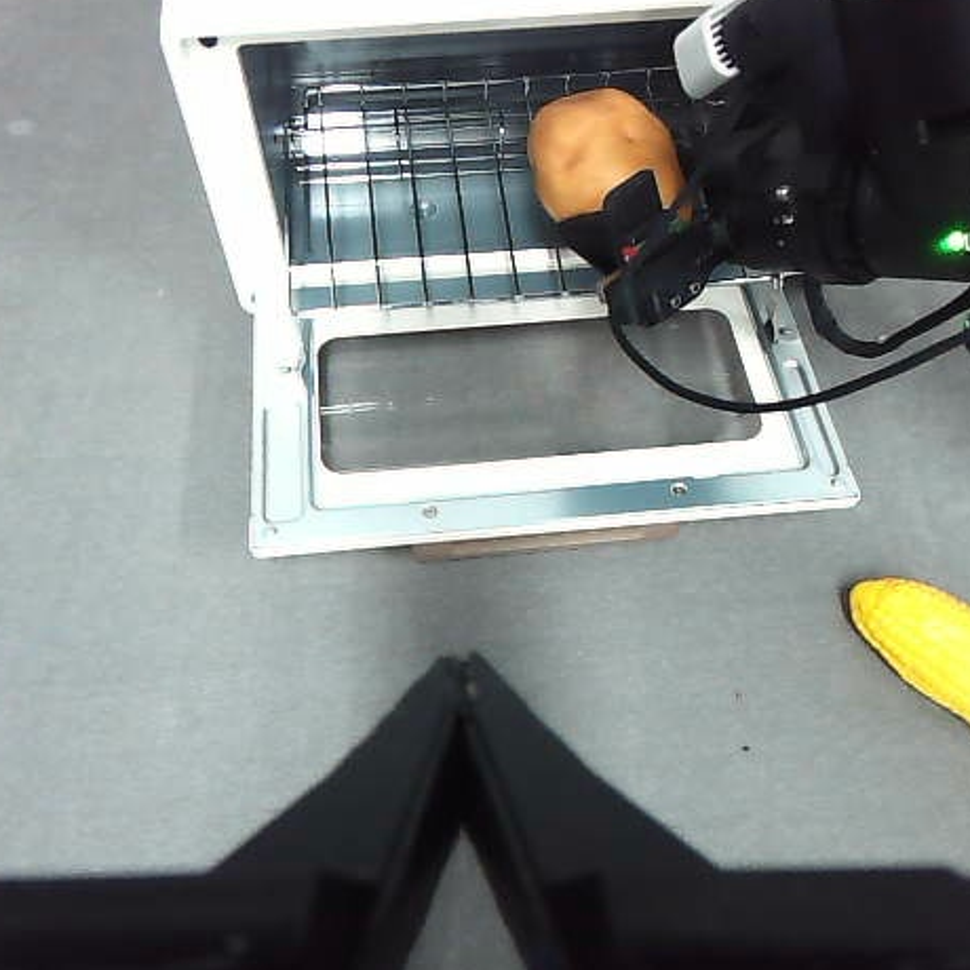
Give me the range from the camera to the yellow corn cob. (in centimetres) Use a full sentence.

From where the picture was taken, the yellow corn cob is about 43.0 centimeters away.

How far must the arm move sideways so the gripper is aligned with the yellow corn cob? (in centimetres) Use a full sentence.

The horizontal offset in the image from the tool tip to the yellow corn cob is 22.1 centimeters to the right.

